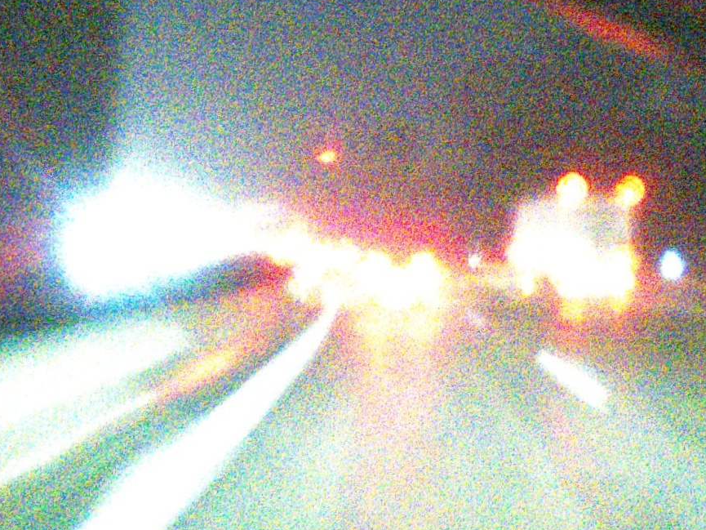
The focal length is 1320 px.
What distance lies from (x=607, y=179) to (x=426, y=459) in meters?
40.6

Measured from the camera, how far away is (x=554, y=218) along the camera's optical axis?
49.5 m

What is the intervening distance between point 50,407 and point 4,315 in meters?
1.31

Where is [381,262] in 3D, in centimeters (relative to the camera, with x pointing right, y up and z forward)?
(77, 7, 3438)

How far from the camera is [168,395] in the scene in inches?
584

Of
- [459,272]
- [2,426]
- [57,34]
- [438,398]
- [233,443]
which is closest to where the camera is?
[2,426]

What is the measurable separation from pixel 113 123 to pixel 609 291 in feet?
121

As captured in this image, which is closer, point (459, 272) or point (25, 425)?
point (25, 425)

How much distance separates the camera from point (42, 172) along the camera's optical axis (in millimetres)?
12544

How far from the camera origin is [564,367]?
1883 cm

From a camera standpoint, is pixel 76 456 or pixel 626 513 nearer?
pixel 626 513

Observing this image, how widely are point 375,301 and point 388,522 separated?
26.6 metres

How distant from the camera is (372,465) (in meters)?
9.91

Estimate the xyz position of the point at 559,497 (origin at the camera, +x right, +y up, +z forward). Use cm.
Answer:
(134, -144, 844)

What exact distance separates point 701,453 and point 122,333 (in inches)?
238

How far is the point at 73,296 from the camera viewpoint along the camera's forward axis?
1394 centimetres

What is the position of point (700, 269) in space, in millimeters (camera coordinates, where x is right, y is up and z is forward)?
(16283, -215, 60636)

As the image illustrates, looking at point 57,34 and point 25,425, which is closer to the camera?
point 25,425

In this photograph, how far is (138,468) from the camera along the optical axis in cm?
983

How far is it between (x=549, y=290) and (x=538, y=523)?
4275 cm

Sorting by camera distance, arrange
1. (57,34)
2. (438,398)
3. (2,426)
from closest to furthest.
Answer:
(2,426)
(57,34)
(438,398)

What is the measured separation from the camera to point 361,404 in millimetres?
14147

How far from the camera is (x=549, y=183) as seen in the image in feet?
163
